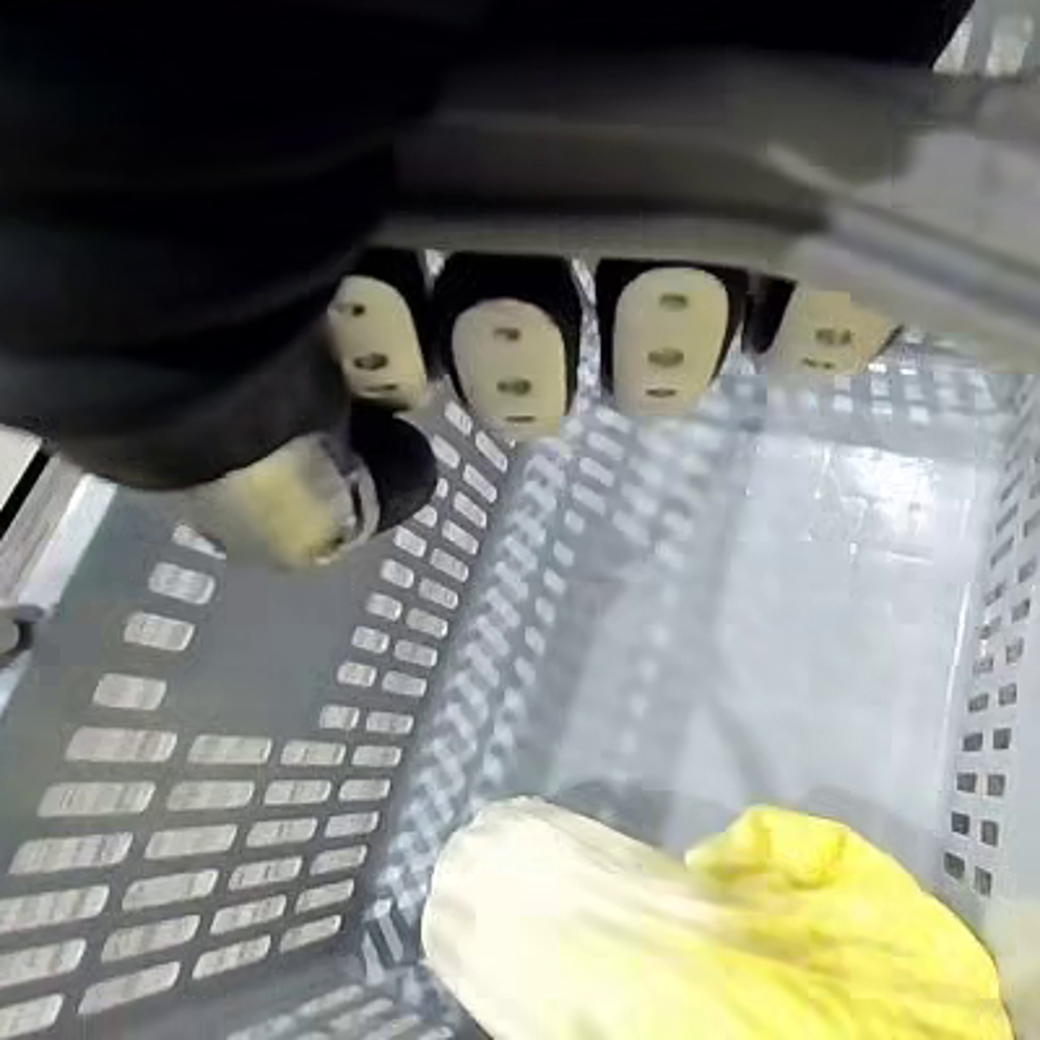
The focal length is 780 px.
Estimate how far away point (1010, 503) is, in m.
0.289
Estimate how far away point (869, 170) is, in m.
0.060
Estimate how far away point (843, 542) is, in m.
0.339
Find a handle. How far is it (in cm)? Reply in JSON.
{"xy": [950, 206], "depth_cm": 5.9}
